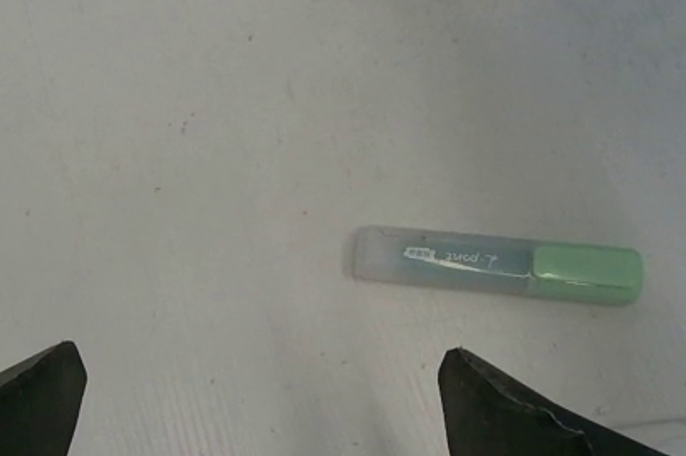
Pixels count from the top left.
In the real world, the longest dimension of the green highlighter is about 0.118m.
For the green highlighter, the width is 0.023m.
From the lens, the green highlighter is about 0.273m away.
